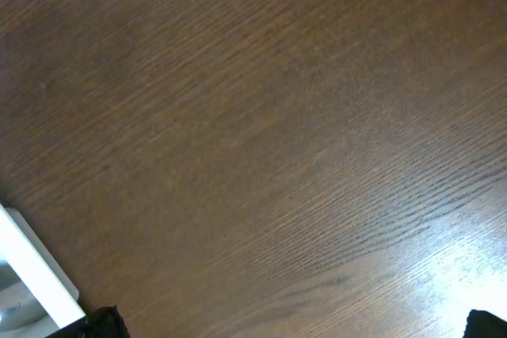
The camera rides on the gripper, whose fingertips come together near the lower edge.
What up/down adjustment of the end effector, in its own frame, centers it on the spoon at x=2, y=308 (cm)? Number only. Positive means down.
10.4
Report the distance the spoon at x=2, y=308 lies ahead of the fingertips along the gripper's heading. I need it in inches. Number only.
4.7
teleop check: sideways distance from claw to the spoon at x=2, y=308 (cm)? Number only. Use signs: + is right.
-20.4
